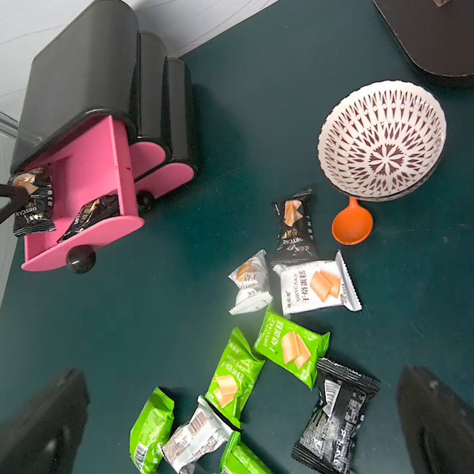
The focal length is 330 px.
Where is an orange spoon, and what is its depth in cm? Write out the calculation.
Position in the image: (351, 227)
Opposite edges: (340, 242), (364, 208)
Size in the image = sqrt((364 - 340)^2 + (242 - 208)^2) = 42 px
True size: about 4.2 cm
Distance from the camera = focal length * true size / size in the image = 330 * 4.2 / 42 = 33.0 cm
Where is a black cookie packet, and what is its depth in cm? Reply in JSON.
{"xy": [321, 450], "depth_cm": 29.4}
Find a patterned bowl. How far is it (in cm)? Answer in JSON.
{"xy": [380, 141], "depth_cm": 35.4}
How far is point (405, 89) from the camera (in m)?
0.321
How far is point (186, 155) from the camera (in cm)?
46.6
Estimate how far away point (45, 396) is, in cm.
8.4
